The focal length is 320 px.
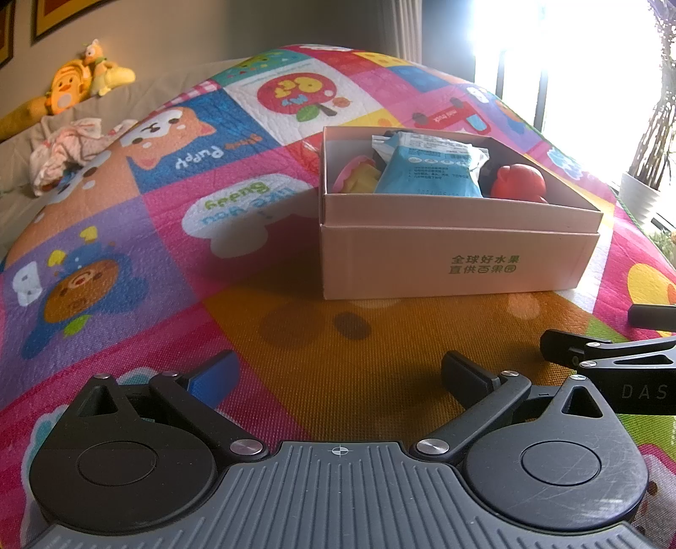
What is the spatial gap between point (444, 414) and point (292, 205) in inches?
9.53

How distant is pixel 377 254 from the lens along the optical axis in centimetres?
17.4

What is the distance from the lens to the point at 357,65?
51.0 centimetres

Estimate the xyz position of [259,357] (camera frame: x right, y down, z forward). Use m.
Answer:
(-0.043, 0.042, 0.161)

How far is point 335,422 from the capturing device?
13.2 cm

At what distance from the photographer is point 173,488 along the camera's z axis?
4.2cm

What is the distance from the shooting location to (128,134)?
354 millimetres

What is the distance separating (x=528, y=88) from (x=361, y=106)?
2960 mm

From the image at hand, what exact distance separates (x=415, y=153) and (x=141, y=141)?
1.202 ft

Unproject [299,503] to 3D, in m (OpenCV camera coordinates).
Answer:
(-0.007, 0.038, 0.043)

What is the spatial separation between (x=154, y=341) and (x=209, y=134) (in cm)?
32.2

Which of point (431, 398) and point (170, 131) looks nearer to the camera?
point (431, 398)

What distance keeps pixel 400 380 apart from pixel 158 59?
1.55m

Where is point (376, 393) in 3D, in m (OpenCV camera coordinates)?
(0.018, 0.055, 0.145)

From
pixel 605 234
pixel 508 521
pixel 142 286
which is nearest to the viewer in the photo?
pixel 508 521

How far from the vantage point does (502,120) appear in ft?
1.69

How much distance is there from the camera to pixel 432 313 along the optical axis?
18.6cm

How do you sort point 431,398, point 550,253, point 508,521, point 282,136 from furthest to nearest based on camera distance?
point 282,136, point 550,253, point 431,398, point 508,521

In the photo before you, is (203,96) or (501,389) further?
(203,96)

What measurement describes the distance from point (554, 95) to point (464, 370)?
3.13 m

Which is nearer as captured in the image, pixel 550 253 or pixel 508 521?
pixel 508 521

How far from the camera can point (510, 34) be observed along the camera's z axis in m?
2.09

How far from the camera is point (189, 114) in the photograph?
393mm
